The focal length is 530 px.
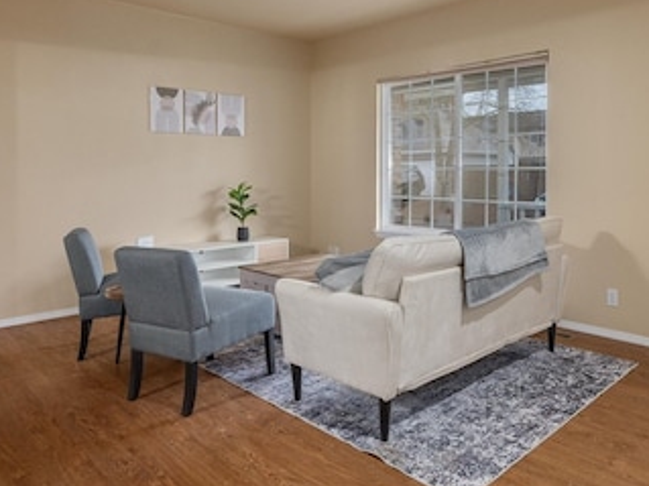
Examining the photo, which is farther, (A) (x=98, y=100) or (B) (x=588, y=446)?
(A) (x=98, y=100)

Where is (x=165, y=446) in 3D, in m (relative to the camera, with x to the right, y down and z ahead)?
(-0.67, 0.86, 2.51)

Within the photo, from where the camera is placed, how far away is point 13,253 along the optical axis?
4.36 meters

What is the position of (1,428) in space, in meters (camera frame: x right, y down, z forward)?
(-1.48, 0.83, 2.74)

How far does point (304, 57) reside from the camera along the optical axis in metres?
5.93

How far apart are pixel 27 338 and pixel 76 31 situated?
2.44m

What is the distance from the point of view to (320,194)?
6.07 m

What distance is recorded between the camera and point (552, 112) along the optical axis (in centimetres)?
385

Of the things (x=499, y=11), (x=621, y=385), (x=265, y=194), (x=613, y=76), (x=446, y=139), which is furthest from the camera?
(x=265, y=194)

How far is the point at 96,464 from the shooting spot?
239 centimetres

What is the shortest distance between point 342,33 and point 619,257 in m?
3.60

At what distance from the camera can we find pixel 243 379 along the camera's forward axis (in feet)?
10.6

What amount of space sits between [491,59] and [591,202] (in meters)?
1.42

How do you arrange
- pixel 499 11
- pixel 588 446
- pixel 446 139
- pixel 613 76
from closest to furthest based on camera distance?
pixel 588 446 → pixel 613 76 → pixel 499 11 → pixel 446 139

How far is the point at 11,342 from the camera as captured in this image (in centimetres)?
402

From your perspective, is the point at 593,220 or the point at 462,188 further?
the point at 462,188

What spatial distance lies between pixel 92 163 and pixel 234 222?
150 centimetres

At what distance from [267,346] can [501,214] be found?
7.60 ft

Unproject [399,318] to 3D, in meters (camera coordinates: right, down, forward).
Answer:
(0.33, 0.31, 2.29)

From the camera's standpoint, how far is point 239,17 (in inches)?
197

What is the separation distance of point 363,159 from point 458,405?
3286 mm

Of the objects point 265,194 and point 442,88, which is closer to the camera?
point 442,88

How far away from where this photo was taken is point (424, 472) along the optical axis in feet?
7.20
